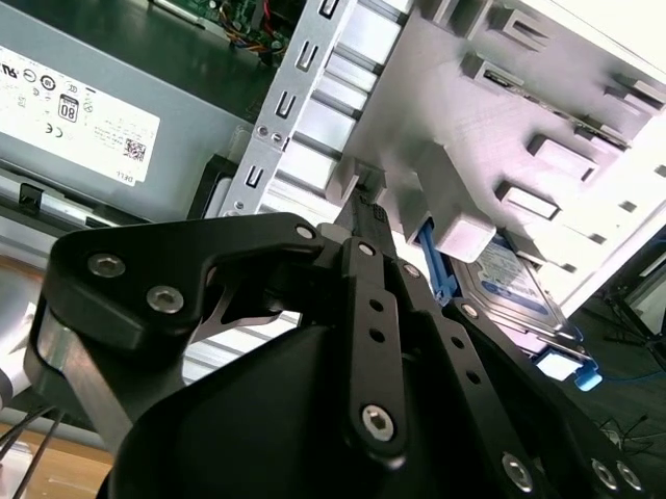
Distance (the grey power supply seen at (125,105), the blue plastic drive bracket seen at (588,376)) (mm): 323
